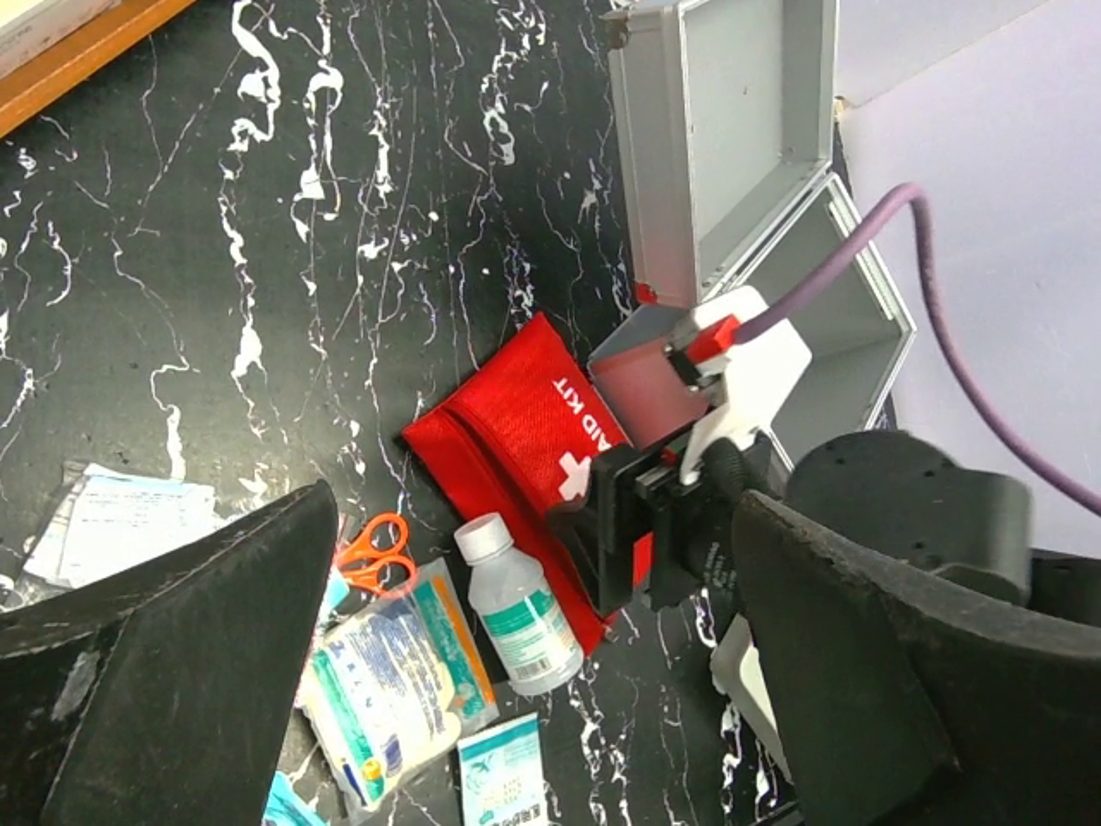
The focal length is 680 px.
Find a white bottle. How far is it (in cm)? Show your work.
Pixel: (522, 615)
Edge pixels: (473, 520), (557, 686)
Apparent size = sqrt((557 - 473)^2 + (686 - 520)^2) = 186 px
Actual size ≈ 10.2 cm
Depth = focal length * actual size / apparent size = 680 * 10.2 / 186 = 37.3 cm
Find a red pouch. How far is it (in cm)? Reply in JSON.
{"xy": [510, 446], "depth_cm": 39.9}
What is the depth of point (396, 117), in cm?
43.5
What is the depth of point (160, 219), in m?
0.334
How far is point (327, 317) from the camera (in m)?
0.378
